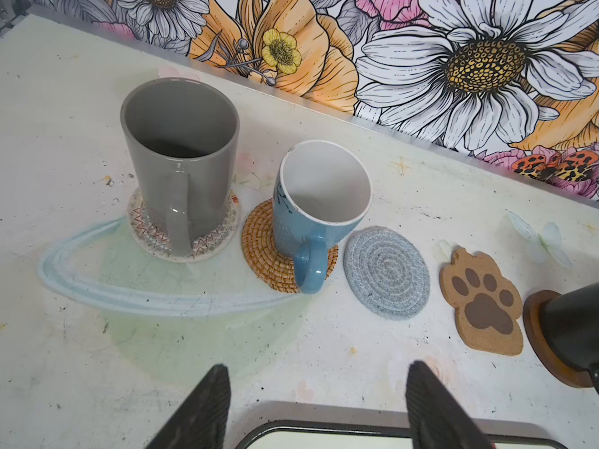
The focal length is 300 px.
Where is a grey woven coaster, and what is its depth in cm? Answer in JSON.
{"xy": [383, 262], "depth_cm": 35.9}
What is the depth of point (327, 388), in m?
0.277
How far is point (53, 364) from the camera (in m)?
0.227
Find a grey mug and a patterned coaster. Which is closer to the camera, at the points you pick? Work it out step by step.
Grey mug: at (179, 118), depth ~ 25.9 cm
Patterned coaster: at (272, 266), depth ~ 31.5 cm
Depths: 25.9 < 31.5
Closer to the camera: grey mug
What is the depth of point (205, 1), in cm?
40.1
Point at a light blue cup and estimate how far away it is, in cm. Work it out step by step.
Position in the image: (314, 227)
Edges: (275, 190), (346, 234)
Apparent size = sqrt((346 - 275)**2 + (234 - 190)**2) = 84 px
True size ~ 6.6 cm
Distance = focal length * true size / apparent size = 300 * 6.6 / 84 = 23.6 cm
